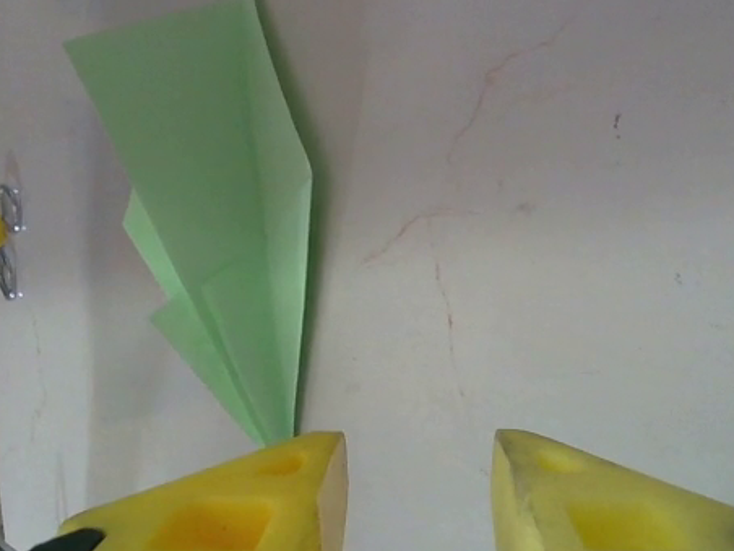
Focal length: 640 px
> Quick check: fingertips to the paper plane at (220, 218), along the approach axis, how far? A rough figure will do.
17 cm along the approach axis.
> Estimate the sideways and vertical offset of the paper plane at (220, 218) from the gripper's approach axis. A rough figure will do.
Move 8 cm left and 4 cm down.
